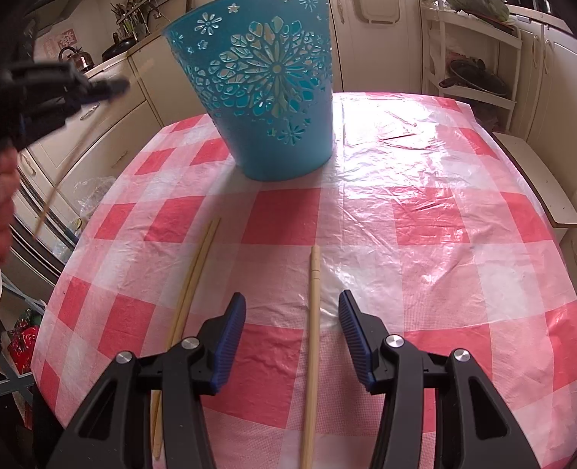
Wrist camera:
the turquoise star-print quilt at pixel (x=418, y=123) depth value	not in view
depth at point (x=288, y=298)	0.133 m
the single chopstick at pixel (x=314, y=328) camera range	0.117 m
